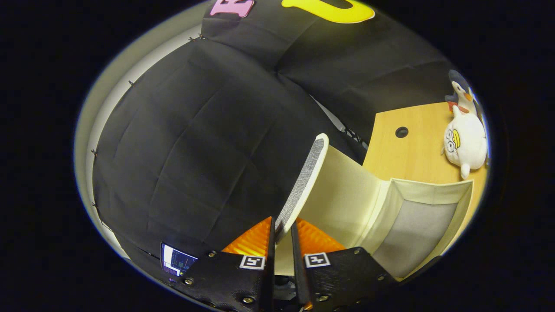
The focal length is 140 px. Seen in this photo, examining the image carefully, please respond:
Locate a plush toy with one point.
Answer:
[466, 138]

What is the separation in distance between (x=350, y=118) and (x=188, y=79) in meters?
1.03

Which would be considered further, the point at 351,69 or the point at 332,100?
the point at 332,100

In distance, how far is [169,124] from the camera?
0.54 metres

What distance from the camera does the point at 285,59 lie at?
598mm

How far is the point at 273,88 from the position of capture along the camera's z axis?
72.3 centimetres

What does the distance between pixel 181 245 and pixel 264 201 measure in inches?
26.17

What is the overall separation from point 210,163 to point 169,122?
0.35 m

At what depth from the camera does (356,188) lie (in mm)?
197

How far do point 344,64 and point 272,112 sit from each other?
0.48m

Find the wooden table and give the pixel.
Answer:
(416, 147)

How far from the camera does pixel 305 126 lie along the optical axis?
0.81 metres

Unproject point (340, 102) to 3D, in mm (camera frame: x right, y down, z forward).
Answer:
(347, -400, 720)

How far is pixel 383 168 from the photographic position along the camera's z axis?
418mm

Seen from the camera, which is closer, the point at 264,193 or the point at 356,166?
the point at 356,166

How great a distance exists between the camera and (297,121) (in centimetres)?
79.5

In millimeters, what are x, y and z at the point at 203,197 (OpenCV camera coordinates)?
(-397, 210, 622)

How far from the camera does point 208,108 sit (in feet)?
2.07

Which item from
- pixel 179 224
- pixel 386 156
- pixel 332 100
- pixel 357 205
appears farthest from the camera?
pixel 332 100

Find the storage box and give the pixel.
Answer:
(416,216)
